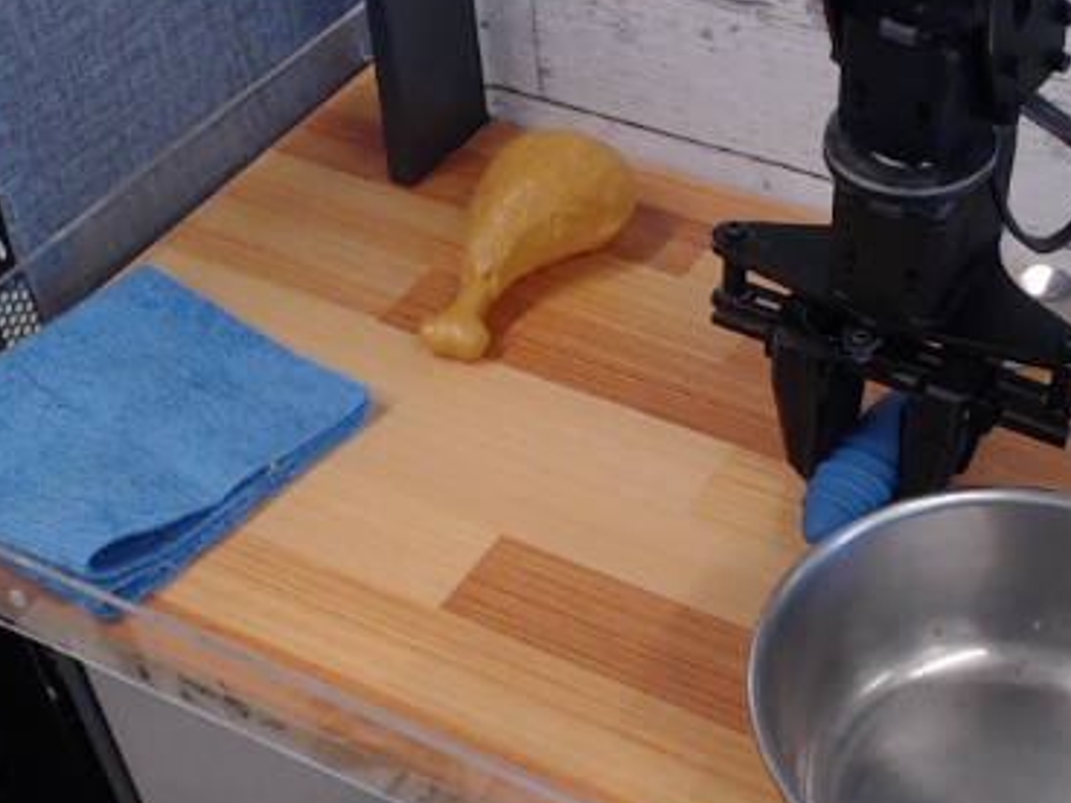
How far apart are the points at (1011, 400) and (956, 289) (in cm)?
3.1
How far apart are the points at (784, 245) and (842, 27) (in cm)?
6.9
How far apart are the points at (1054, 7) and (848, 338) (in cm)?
10.2
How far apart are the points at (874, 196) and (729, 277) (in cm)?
7.4
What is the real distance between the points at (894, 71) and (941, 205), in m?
0.03
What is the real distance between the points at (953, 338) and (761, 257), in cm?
5.5
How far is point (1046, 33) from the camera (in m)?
0.39
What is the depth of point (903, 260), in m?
0.42
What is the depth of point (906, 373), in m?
0.45
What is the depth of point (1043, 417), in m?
0.44
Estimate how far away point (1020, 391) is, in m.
0.44
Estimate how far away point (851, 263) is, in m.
0.43
